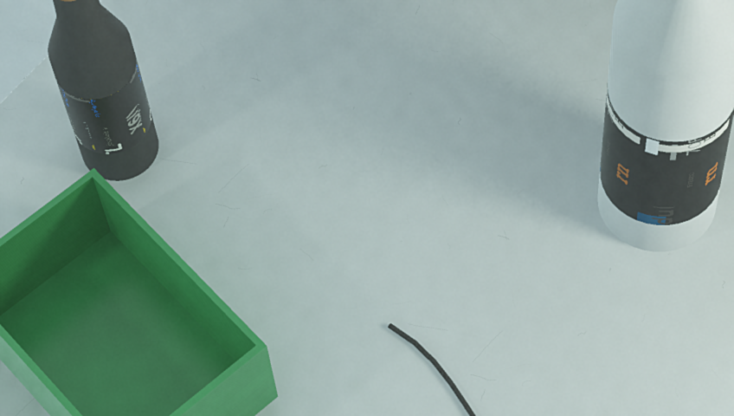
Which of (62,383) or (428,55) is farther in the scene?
(428,55)

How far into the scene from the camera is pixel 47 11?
2.528 metres

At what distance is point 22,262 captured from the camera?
4.848 feet

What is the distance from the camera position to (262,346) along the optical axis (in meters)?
1.392

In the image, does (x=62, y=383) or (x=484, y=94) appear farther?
(x=484, y=94)

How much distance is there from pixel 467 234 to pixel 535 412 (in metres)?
0.152

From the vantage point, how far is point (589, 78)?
158.4 centimetres

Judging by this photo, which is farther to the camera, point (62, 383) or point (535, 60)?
point (535, 60)

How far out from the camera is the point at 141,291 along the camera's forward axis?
150.9 cm

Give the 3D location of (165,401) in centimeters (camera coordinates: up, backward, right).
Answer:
(-13.9, -146.4, -14.4)

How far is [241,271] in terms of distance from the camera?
1516 mm

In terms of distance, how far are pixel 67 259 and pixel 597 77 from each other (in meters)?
0.430

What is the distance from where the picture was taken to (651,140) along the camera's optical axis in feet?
4.517

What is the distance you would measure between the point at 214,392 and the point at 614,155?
0.323 metres

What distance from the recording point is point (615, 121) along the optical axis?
1394 mm

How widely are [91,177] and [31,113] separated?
0.503 feet

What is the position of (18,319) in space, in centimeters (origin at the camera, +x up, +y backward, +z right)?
(-8.2, -150.3, -25.6)

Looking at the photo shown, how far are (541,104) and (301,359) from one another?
0.916 feet

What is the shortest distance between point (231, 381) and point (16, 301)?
209 mm

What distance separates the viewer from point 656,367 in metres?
1.460

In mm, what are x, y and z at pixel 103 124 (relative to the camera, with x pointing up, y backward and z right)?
(61, -1491, -192)
